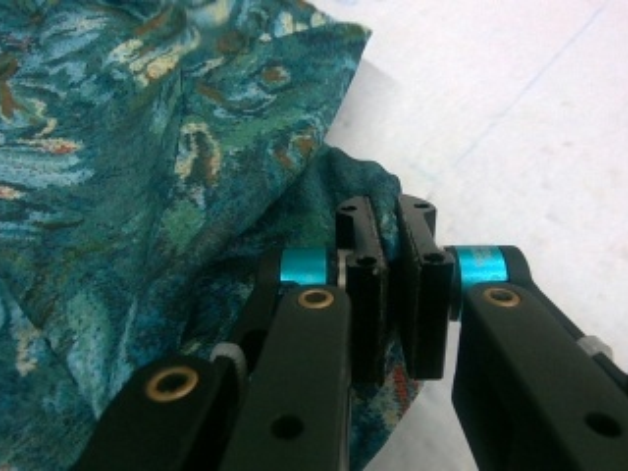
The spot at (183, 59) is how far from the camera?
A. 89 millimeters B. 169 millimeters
B
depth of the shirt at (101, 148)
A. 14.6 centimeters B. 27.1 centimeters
A
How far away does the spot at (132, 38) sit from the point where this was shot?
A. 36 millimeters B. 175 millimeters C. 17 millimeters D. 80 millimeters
B
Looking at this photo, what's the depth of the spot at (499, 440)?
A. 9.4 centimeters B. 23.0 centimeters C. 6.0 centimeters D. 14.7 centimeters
C
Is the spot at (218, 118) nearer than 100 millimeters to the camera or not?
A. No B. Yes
A
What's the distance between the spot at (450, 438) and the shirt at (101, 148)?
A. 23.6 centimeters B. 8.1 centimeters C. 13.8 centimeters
C
